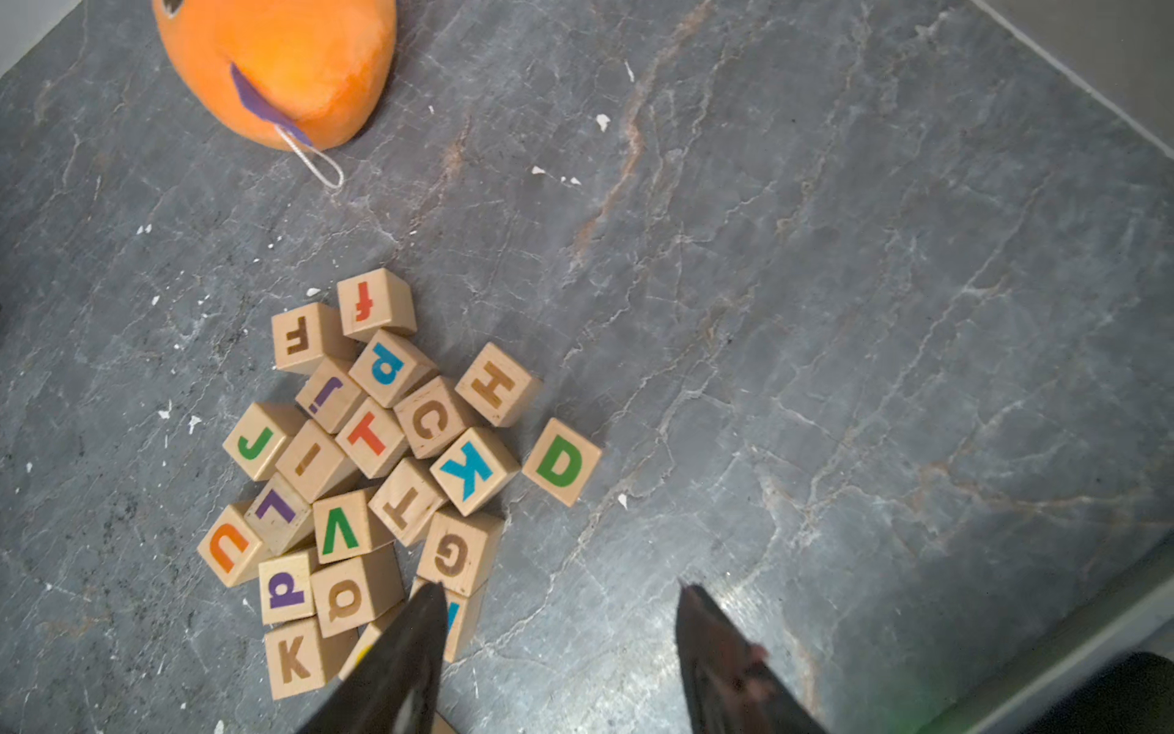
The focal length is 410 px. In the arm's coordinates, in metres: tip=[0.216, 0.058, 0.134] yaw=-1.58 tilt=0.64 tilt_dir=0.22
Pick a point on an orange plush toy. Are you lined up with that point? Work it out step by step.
Orange plush toy: at (283, 65)
Spot straight below the gripper: (611, 509)
Offset right in the image ≈ -0.149 m
Offset up in the image ≈ 0.200 m
Image right, in the arm's axes = (cos(yaw), sin(yaw)) = (cos(-1.58), sin(-1.58)) = (-0.009, -1.000)
Image up, in the arm's axes = (-sin(yaw), cos(yaw)) = (1.000, -0.009)
Move = offset right × image right + offset up × image up = -0.149 × (-0.009, -1.000) + 0.200 × (1.000, -0.009) = (0.201, 0.147) m
New position = tip + move = (0.216, 0.058) + (0.201, 0.147) = (0.417, 0.205) m
Distance to move = √(0.201² + 0.147²) = 0.249 m
Lined up (within 0.02 m)? 0.249 ≥ 0.02, so no
